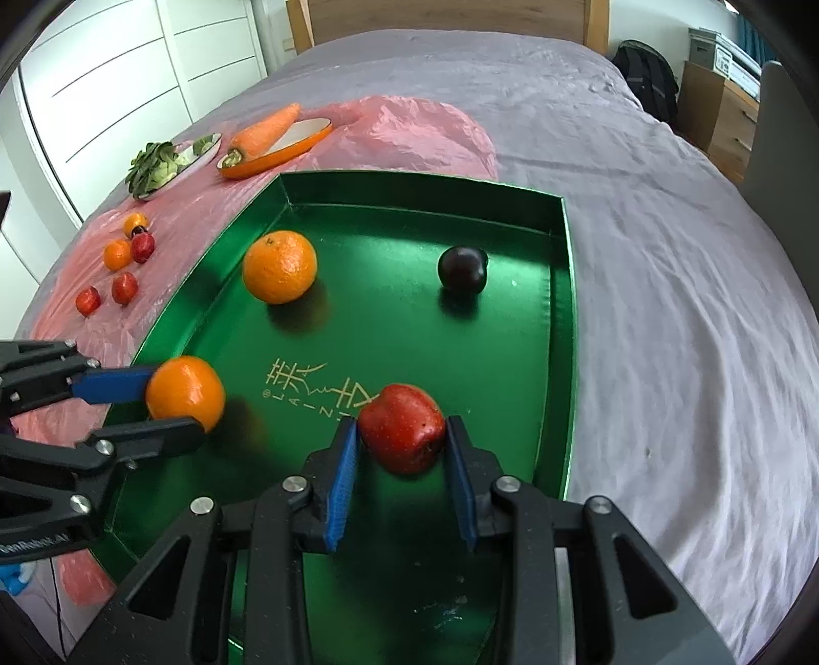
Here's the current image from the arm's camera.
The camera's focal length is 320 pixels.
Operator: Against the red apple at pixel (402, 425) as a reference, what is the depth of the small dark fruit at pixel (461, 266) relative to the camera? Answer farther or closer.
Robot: Farther.
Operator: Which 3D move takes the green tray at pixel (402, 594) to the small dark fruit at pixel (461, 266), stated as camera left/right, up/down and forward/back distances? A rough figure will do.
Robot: 3cm to the right; 14cm up; 6cm forward.
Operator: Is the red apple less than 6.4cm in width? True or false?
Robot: True.
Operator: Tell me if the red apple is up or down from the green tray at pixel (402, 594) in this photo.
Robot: Up.
